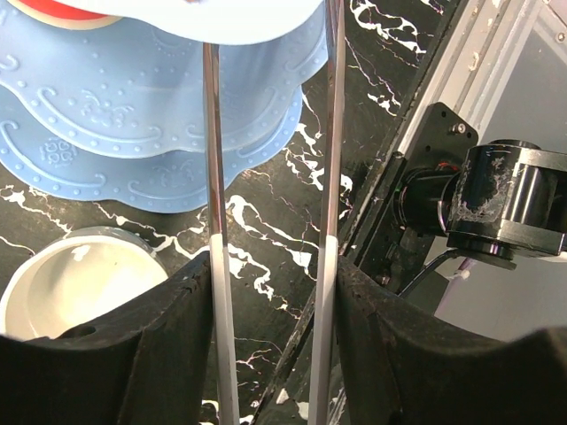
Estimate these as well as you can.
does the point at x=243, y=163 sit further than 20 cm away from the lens Yes
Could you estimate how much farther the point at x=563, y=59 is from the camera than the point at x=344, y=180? About 10.5 cm
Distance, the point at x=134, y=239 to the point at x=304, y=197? About 15.2 cm
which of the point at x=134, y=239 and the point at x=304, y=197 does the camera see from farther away The point at x=304, y=197
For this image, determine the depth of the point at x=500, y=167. About 25.9 cm
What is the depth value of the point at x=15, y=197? About 26.1 cm
